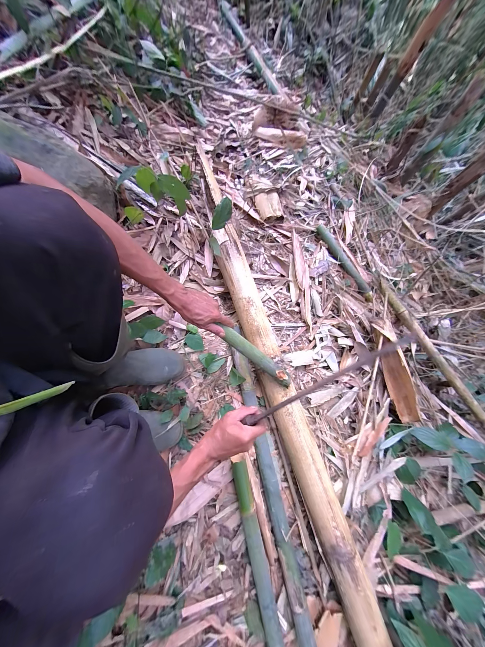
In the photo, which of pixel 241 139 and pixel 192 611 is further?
pixel 241 139

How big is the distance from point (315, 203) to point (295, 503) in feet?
3.915

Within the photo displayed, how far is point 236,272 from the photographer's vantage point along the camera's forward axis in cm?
61.7

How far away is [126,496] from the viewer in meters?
0.163

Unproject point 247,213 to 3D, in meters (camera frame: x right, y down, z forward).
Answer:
(0.021, -0.454, 0.863)

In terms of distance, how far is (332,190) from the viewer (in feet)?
3.395

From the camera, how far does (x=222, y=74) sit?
4.502 ft

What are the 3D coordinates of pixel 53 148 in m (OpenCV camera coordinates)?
(-0.479, -0.442, 0.527)

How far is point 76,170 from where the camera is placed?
54.2 centimetres

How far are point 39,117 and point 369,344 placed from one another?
4.277ft

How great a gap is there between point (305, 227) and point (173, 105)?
909mm

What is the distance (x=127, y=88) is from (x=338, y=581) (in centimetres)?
175.4

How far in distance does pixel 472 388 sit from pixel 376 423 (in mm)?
439

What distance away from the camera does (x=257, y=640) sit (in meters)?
0.496

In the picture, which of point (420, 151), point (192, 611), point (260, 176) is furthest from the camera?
point (420, 151)

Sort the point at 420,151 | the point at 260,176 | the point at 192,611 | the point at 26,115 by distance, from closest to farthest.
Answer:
the point at 192,611, the point at 26,115, the point at 260,176, the point at 420,151

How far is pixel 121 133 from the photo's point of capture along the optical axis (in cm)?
83.5

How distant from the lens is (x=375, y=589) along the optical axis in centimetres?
51.8

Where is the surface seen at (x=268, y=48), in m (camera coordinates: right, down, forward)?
(0.199, -2.136, 1.616)

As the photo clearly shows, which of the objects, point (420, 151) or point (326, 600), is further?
point (420, 151)

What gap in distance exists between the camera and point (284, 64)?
1674mm

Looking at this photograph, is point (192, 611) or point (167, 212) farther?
point (167, 212)

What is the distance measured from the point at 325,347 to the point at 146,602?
773 mm
